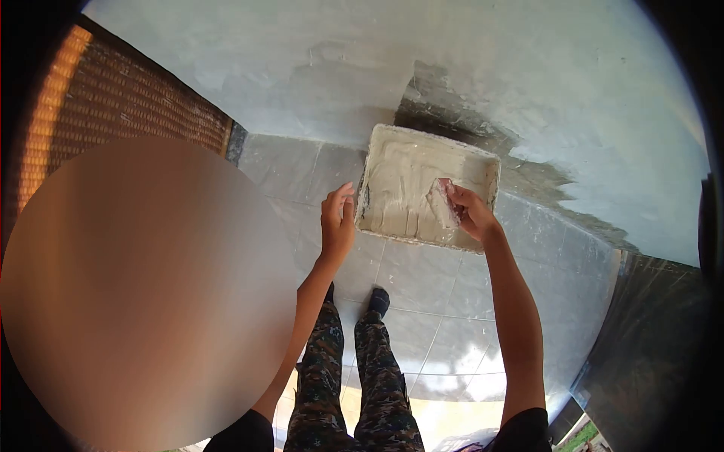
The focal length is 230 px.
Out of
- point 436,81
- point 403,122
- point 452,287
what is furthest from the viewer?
point 452,287

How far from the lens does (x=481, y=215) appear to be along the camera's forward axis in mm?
391

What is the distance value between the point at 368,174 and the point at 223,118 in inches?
34.87

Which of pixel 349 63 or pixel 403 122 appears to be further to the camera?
pixel 403 122

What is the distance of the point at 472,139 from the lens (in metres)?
0.59

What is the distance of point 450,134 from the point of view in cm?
60.9

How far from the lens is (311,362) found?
67.2 centimetres

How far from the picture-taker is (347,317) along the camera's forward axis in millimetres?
1135

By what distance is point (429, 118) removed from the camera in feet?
1.83

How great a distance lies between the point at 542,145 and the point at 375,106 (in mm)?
473

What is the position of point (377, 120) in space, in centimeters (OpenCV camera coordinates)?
(5.0, -35.3, 67.4)

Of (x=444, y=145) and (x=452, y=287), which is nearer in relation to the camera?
(x=444, y=145)

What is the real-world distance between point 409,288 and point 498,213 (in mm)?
624

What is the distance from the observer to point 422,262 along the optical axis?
3.520ft

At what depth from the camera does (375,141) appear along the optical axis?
1.859 ft

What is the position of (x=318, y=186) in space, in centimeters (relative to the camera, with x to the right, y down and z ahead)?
(-19.7, -20.8, 104.2)

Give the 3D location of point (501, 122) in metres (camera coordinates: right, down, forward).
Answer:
(0.339, -0.266, 0.442)

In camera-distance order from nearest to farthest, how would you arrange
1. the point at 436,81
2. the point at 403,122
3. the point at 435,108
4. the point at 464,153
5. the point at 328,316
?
1. the point at 436,81
2. the point at 435,108
3. the point at 464,153
4. the point at 403,122
5. the point at 328,316

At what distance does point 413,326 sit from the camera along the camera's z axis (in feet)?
3.60

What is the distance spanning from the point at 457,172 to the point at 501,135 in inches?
6.76

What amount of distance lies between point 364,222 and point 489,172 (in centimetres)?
39.8

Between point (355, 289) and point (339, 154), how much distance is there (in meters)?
0.65

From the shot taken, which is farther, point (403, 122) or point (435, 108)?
point (403, 122)
